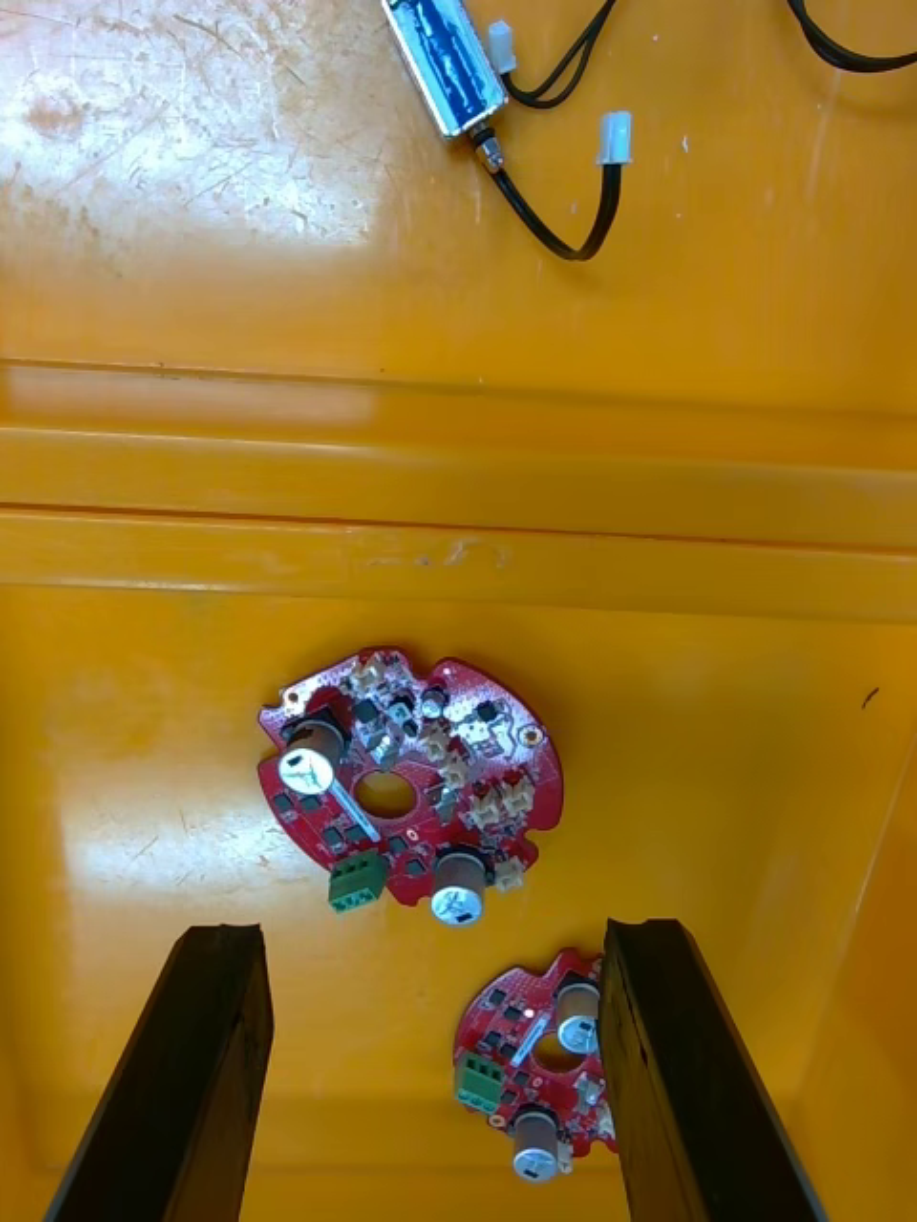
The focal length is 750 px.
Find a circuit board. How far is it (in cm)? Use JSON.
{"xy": [472, 760], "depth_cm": 21.8}
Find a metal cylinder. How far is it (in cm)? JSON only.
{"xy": [459, 884], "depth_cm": 22.1}
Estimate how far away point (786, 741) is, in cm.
23.5
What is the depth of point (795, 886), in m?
0.255
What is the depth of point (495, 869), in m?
0.232
